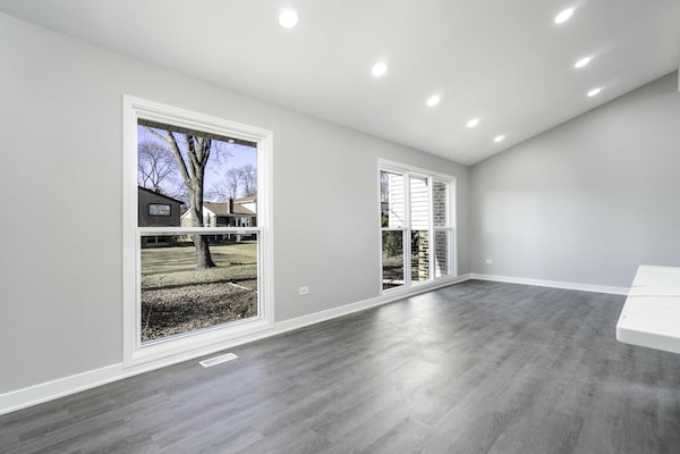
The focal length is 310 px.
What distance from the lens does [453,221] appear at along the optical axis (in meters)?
7.02

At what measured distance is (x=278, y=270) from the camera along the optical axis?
355 cm

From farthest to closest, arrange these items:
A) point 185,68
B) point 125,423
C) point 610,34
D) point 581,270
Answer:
point 581,270 → point 610,34 → point 185,68 → point 125,423

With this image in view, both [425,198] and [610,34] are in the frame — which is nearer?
[610,34]

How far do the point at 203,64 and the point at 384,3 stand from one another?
5.45 ft

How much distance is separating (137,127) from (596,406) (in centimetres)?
409

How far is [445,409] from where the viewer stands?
2031mm

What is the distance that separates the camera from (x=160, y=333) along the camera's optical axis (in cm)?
284

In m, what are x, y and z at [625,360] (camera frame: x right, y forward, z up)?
(2.58, 2.82, -1.21)

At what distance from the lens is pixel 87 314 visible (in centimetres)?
231

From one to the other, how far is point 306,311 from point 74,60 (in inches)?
127

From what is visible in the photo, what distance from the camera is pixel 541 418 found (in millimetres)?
1944

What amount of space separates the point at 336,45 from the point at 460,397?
3.11 m

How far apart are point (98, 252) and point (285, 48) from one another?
232 centimetres

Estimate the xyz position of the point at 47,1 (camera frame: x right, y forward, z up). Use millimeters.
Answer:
(-1916, 1970, 1469)

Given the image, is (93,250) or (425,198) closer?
(93,250)

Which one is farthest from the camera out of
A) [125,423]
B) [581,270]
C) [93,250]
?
[581,270]

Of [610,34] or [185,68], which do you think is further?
[610,34]

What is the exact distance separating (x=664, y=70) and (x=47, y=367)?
28.5 feet

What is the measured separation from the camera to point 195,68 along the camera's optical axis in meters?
2.80

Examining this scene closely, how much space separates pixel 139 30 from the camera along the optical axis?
230cm

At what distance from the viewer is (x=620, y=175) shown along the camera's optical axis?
18.4 feet

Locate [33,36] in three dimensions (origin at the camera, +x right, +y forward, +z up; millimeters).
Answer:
(-2165, 2127, 1339)
